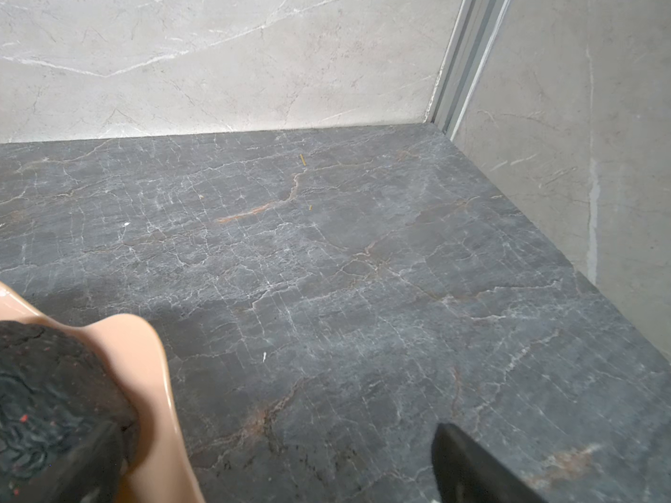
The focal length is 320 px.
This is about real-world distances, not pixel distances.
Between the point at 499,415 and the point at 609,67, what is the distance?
0.985 ft

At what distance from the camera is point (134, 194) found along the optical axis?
0.29 metres

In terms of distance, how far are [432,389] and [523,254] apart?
16.0 centimetres

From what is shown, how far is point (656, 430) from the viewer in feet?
0.70

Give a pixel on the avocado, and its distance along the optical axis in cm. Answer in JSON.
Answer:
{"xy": [6, 407], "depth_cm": 8.3}

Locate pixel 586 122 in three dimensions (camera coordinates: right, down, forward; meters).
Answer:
(0.229, -0.112, 0.343)

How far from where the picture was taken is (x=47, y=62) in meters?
0.32

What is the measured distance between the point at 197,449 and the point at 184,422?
1.6 cm

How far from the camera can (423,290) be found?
258 mm

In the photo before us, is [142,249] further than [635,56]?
No

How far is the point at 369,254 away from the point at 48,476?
238mm

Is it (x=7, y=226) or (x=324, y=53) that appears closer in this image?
(x=7, y=226)

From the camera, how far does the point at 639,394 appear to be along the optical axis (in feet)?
0.74

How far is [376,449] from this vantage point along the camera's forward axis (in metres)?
0.17

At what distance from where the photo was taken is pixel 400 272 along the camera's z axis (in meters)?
0.27

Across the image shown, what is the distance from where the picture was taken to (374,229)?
0.30 m

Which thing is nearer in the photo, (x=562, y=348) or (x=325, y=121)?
(x=562, y=348)

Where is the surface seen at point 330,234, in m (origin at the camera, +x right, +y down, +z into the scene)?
(-0.007, -0.014, 0.288)
